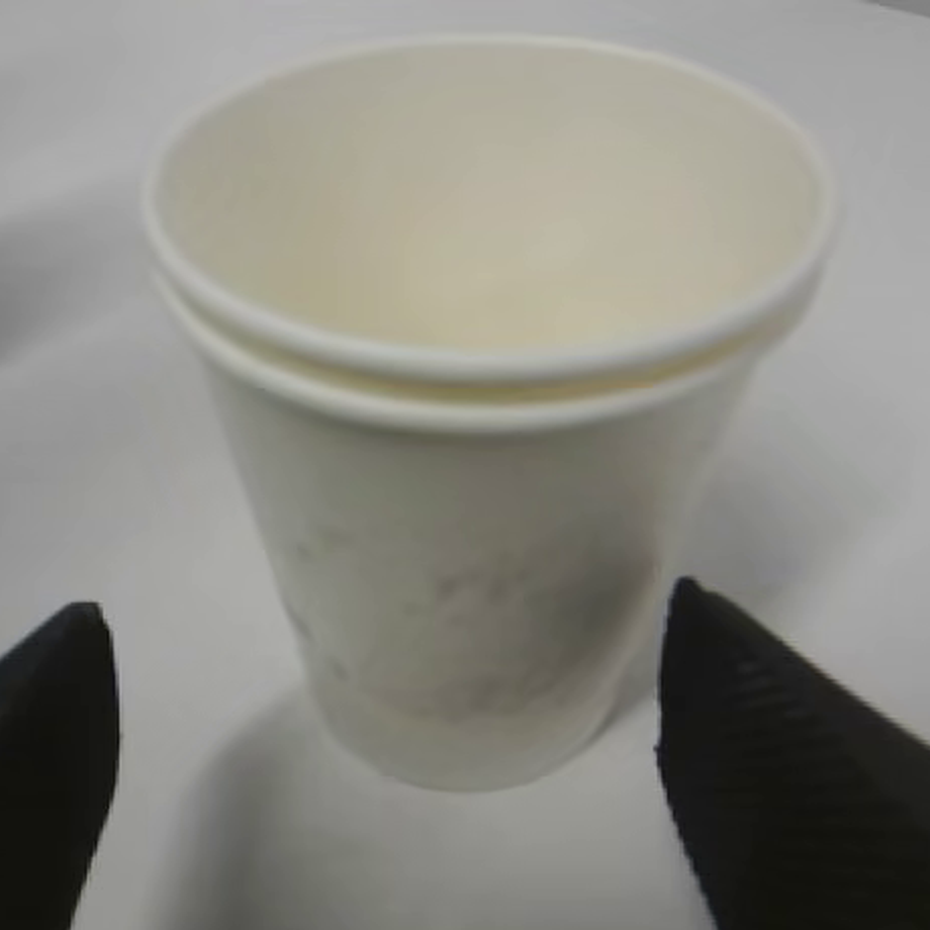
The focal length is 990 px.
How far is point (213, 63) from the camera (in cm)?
38.1
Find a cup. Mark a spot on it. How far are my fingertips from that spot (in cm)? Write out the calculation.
Where the fingertips would meet: at (389, 656), depth: about 12.1 cm
Cup: at (482, 277), depth: about 14.8 cm
Forward = object depth - fingertip depth = 14.8 - 12.1 = 2.7 cm
Right of the fingertips: about 1.4 cm
Down from the fingertips: about -5.1 cm
Distance = sqrt(forward^2 + right^2 + down^2) = sqrt(2.7^2 + 1.4^2 + (-5.1)^2) = 5.9 cm
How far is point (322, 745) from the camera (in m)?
0.16
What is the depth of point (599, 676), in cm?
14.2
